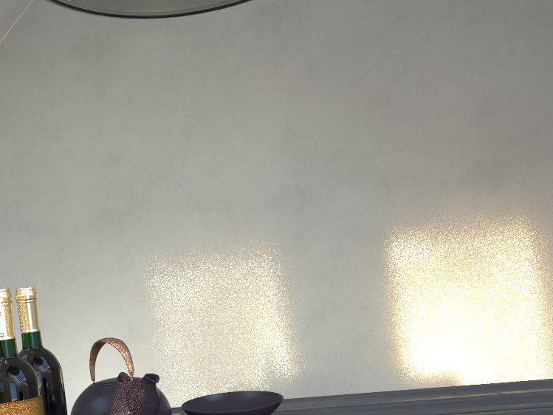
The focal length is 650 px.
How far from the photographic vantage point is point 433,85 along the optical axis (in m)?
4.73

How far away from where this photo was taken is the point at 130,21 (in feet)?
15.6

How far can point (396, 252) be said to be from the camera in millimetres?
4616

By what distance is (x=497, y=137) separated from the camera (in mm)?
4700

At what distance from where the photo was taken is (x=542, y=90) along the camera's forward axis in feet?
15.5

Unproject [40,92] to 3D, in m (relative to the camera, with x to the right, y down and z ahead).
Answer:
(-1.75, -0.87, 4.71)

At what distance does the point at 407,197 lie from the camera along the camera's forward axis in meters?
4.66

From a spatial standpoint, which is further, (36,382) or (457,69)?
(457,69)

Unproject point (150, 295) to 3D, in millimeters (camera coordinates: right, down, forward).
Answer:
(-909, 629, 4571)

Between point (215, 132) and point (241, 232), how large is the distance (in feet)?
2.42

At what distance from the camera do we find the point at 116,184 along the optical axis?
465cm

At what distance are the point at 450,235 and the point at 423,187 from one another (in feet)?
1.21

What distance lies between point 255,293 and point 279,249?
35 centimetres

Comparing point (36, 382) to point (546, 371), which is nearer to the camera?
point (36, 382)

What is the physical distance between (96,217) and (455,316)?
8.47 ft

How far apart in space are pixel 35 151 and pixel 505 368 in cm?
361

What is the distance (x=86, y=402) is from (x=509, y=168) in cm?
401

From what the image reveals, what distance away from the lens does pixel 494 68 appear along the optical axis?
474 cm

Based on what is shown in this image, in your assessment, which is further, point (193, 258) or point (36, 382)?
point (193, 258)

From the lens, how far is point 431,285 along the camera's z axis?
4.60 metres

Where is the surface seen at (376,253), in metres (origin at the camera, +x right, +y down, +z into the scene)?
(0.67, 0.32, 4.62)
